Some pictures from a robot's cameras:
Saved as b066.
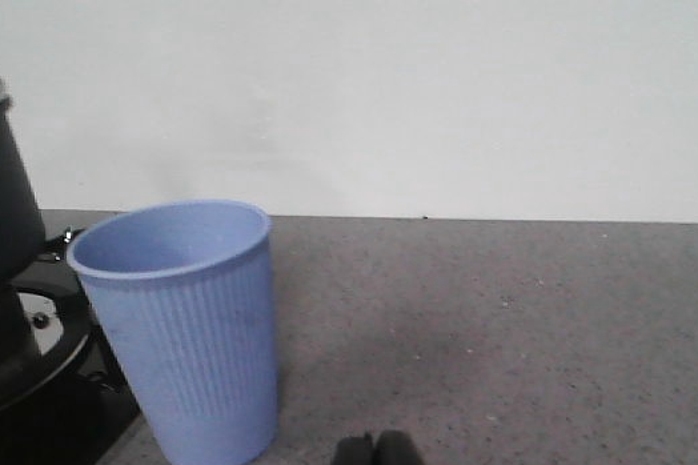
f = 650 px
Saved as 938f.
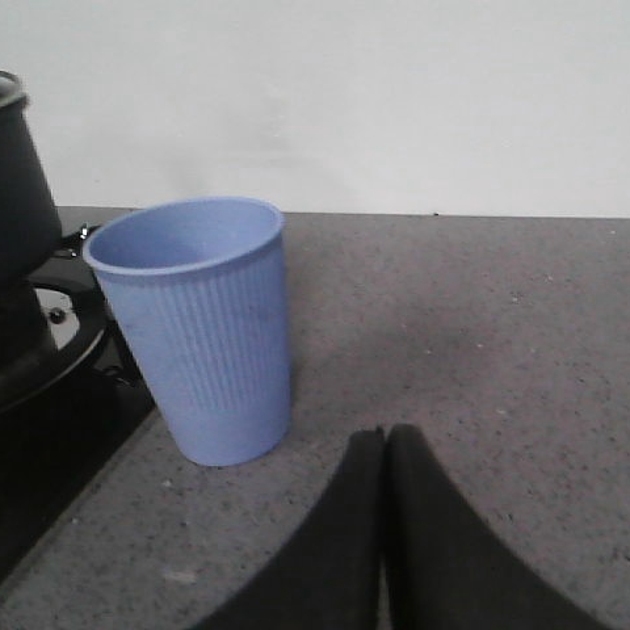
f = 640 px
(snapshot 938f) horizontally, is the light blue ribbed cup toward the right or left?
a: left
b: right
a: left
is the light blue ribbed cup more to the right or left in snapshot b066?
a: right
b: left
b: left
